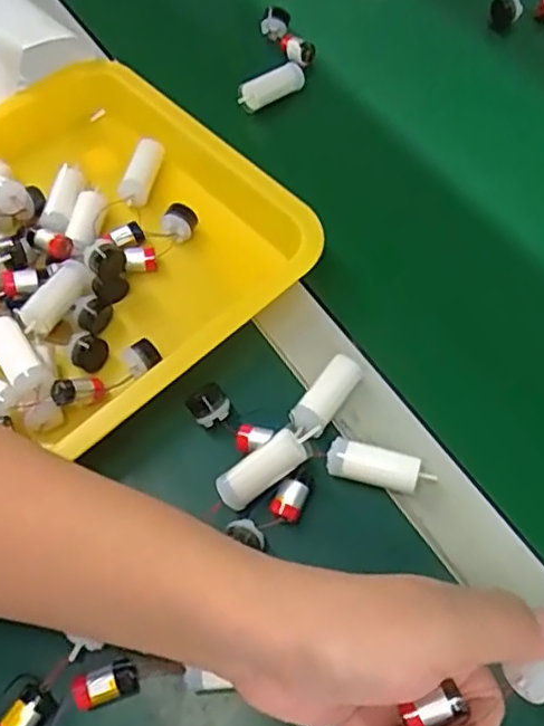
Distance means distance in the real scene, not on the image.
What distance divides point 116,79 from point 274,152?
0.129 metres

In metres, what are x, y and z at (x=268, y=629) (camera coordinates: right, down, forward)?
(-0.001, 0.096, 0.248)

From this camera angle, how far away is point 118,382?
400 millimetres

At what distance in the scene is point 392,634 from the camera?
24.3cm

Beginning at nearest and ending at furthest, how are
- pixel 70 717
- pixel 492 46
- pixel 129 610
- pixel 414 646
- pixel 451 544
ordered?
1. pixel 414 646
2. pixel 129 610
3. pixel 70 717
4. pixel 451 544
5. pixel 492 46

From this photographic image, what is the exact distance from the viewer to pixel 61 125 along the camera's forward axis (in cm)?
51.8

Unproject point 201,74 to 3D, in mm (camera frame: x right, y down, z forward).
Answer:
(-140, -576, 1358)

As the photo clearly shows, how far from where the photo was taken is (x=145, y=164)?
481 millimetres

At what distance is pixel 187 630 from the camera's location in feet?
0.884

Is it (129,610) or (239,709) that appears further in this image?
(239,709)

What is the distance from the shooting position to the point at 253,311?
398 mm

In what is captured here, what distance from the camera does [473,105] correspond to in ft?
1.837

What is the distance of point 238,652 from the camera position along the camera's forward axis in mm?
260

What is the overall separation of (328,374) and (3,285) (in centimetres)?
20.7

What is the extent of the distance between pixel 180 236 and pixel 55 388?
0.436 feet

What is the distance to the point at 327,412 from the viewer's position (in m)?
0.388

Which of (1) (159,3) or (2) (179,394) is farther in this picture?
(1) (159,3)

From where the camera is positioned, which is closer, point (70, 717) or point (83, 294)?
point (70, 717)

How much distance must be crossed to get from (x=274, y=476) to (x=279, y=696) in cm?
11.5

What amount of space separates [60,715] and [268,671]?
125 millimetres

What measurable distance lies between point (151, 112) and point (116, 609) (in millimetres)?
359

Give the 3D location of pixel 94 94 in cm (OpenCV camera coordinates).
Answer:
(-13.5, -20.4, 52.0)

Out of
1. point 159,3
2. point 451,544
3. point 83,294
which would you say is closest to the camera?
point 451,544
